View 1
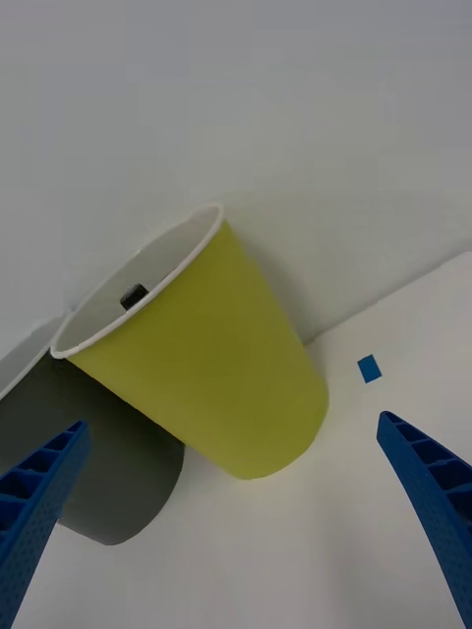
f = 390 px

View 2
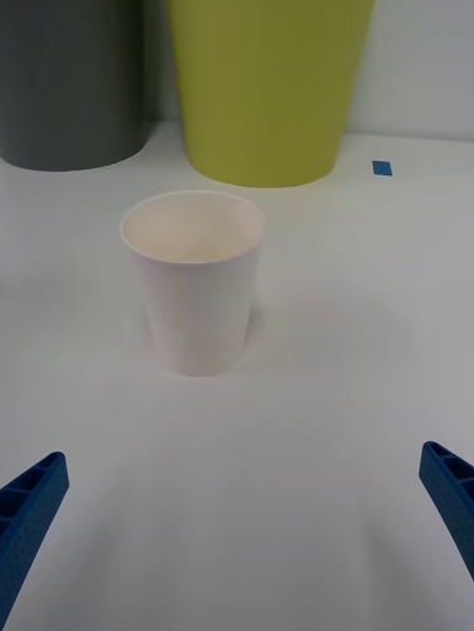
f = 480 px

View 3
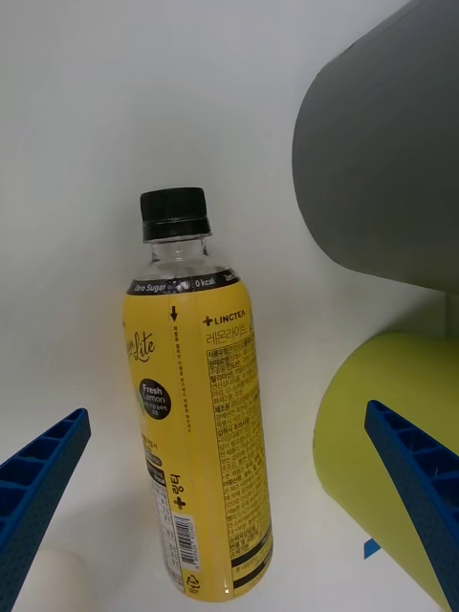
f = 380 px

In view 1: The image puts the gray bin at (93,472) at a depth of 39.4 cm.
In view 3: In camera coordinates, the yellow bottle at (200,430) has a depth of 16.7 cm.
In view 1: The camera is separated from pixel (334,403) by 41.0 cm.
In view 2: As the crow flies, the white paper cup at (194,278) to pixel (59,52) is 30.5 cm.
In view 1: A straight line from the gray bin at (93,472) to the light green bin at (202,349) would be 20.2 cm long.
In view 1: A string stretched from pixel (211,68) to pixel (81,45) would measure 12.3 cm.
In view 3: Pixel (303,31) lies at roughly 23.2 cm from the camera.
